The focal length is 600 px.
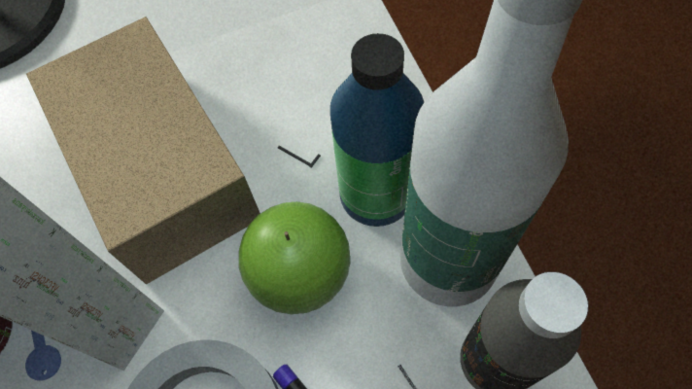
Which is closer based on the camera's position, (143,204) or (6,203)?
(6,203)

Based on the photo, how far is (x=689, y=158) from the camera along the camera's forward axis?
133.4 cm

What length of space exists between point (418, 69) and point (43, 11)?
0.366 m

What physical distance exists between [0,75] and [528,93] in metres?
0.522

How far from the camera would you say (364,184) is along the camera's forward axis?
417 mm

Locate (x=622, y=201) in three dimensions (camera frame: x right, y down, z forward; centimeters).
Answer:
(59.3, 1.5, 129.6)

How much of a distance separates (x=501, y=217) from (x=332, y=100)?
0.140 m

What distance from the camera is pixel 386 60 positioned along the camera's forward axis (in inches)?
13.11

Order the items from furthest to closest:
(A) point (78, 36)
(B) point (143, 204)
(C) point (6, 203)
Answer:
(A) point (78, 36) > (B) point (143, 204) > (C) point (6, 203)

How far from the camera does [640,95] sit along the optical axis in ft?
4.620

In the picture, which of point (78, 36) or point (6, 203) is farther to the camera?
point (78, 36)

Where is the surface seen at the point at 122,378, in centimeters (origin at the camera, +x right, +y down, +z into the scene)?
(-16.4, 13.5, 44.0)

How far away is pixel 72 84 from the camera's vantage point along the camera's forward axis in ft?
1.516

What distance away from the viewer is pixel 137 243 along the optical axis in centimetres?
41.4

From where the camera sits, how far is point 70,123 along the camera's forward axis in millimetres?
446

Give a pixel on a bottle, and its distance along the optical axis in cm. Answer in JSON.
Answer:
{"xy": [524, 335], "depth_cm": 31.1}

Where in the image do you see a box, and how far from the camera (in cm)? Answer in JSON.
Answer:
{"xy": [143, 151], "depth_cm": 43.3}

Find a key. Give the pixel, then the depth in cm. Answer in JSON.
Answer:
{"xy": [42, 359], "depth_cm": 44.5}

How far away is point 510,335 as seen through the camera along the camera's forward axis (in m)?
0.319

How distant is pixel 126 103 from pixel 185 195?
0.313 ft
